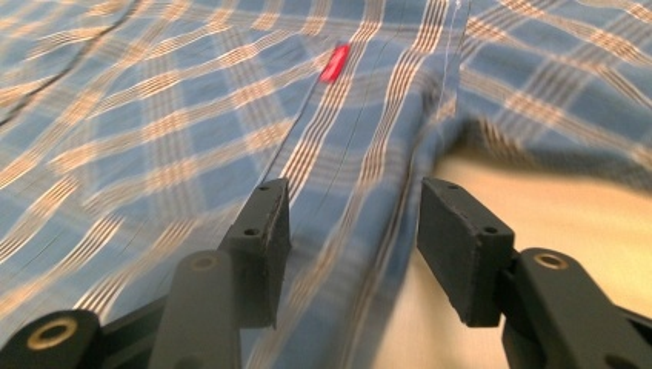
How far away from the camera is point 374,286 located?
0.384ft

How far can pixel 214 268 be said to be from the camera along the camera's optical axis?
67mm

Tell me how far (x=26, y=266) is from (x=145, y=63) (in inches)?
4.82

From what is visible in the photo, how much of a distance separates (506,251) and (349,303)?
4.4cm

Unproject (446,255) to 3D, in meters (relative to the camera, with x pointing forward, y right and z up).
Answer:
(0.084, 0.031, -0.018)

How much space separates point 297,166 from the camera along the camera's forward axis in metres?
0.140

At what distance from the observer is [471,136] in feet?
0.496

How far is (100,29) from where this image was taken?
0.218 m

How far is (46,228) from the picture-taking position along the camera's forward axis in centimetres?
14.2

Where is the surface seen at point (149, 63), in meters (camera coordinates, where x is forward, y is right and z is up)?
(0.195, -0.103, 0.071)

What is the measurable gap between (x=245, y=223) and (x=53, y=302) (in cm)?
8.5

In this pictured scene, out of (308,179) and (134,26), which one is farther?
(134,26)

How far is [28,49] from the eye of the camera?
21.4 cm

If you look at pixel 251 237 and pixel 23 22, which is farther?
pixel 23 22

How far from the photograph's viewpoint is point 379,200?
0.117 m

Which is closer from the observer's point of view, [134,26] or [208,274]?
[208,274]

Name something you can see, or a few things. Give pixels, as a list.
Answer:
- small red tag (334, 63)
